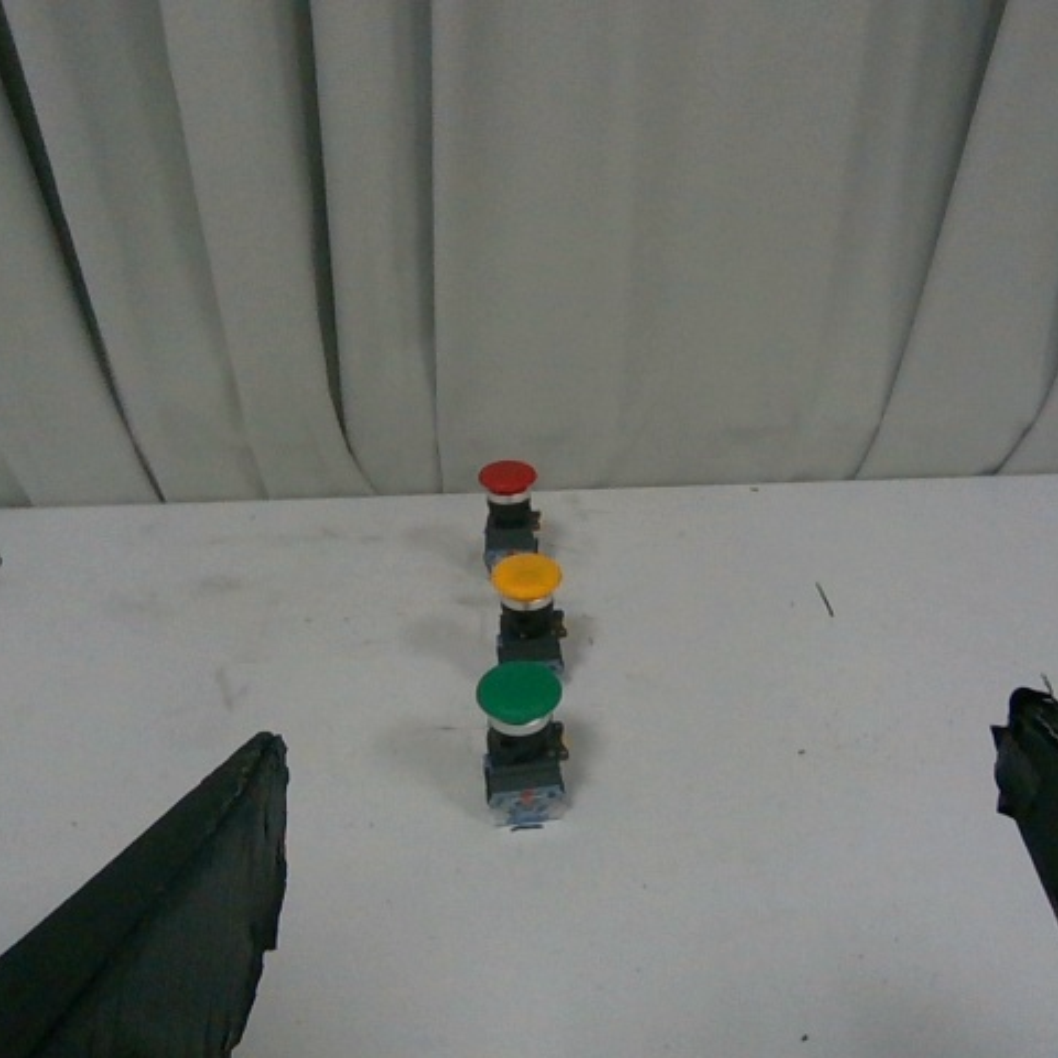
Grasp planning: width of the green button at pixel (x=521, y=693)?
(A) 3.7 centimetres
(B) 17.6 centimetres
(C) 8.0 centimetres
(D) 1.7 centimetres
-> (A)
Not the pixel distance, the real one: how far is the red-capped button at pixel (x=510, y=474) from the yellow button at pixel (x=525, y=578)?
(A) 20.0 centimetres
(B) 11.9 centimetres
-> (B)
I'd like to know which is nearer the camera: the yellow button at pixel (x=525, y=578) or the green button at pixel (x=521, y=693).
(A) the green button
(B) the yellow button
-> (A)
